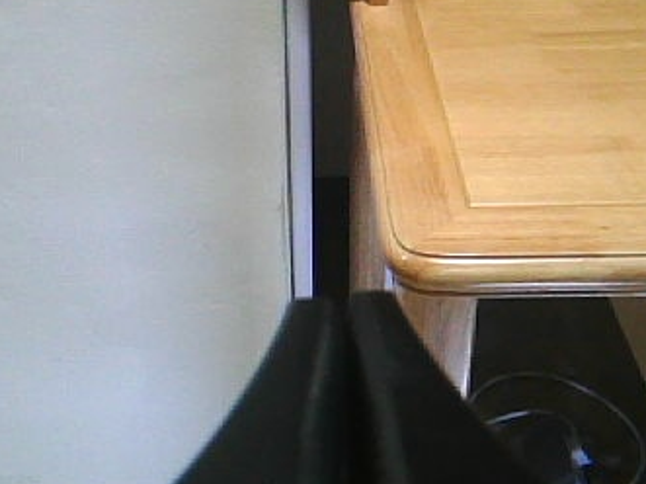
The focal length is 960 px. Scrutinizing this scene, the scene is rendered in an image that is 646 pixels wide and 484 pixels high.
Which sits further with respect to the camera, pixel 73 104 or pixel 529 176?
pixel 73 104

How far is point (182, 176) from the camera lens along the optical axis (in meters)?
0.767

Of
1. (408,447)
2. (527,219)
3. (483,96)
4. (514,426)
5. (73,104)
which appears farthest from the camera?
(514,426)

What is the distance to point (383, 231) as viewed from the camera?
475mm

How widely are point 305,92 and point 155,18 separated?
12.5 cm

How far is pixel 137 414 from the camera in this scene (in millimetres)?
922

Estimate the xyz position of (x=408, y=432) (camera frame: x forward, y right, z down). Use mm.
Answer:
(86, 7, 16)

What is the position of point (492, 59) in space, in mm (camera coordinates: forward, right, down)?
(614, 110, -117)

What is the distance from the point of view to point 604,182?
0.499 meters

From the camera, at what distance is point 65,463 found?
3.143 ft

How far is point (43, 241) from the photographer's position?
801 mm

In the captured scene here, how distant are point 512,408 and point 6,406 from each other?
0.705 m

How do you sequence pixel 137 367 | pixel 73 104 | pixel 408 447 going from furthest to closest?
pixel 137 367 > pixel 73 104 > pixel 408 447

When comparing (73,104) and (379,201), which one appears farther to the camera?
(73,104)

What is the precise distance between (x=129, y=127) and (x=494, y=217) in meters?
0.360

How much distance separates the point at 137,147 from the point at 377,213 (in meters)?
0.316

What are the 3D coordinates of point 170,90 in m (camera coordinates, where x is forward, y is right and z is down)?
(0.720, -0.115, -0.114)

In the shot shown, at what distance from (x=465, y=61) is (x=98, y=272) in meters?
0.377

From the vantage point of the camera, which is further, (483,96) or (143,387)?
(143,387)

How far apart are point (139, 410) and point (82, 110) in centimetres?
31.8

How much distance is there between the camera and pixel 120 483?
3.209 ft

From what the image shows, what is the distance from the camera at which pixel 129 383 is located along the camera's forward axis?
35.40 inches

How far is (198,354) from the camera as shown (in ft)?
2.890
